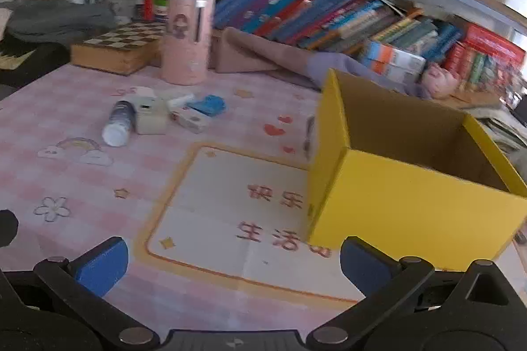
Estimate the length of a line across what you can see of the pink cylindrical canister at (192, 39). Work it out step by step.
Actual size ≈ 8.2 cm
Endpoints: (163, 36), (210, 41)
Size in the image = √((210 − 163)² + (41 − 36)²) = 47 px
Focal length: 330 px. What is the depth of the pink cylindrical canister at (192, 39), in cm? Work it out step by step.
Depth = focal length × actual size / size in the image = 330 × 8.2 / 47 = 57.6 cm
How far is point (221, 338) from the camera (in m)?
0.053
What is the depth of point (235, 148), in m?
0.443
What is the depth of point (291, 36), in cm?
76.6
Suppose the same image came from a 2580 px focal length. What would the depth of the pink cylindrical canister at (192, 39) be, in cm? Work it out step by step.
Depth = focal length × actual size / size in the image = 2580 × 8.2 / 47 = 450.1 cm
